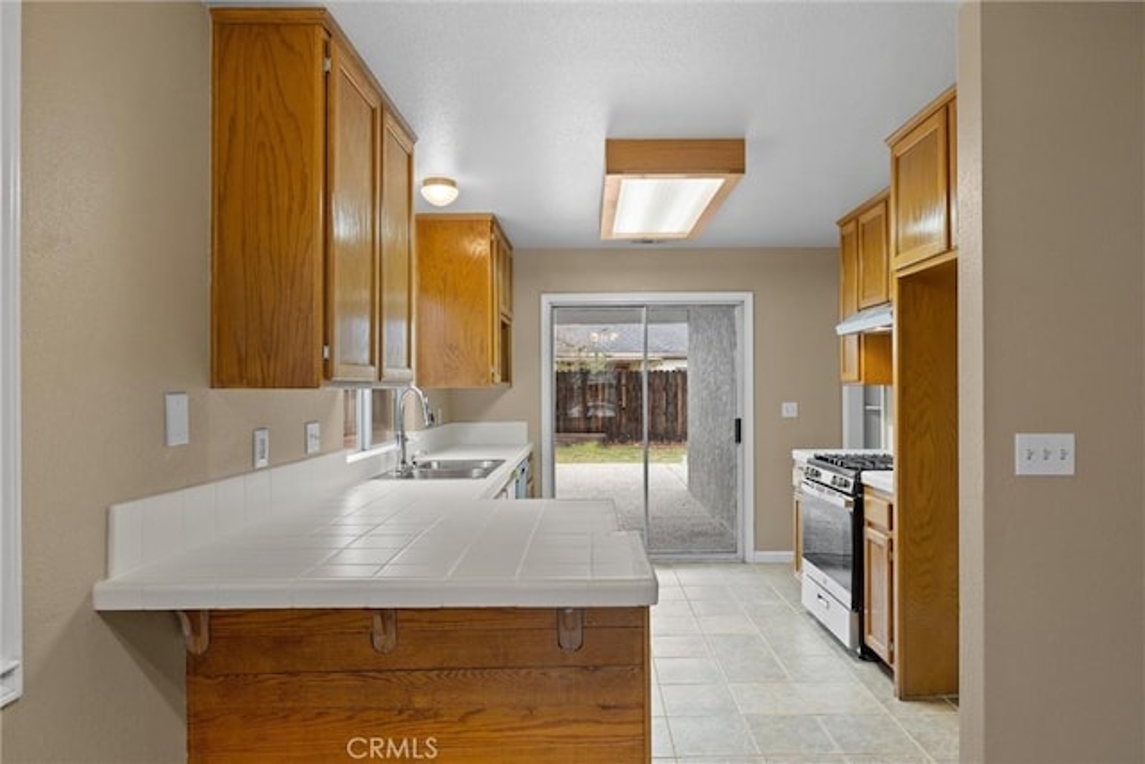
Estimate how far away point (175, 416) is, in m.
1.824
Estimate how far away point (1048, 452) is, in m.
2.021
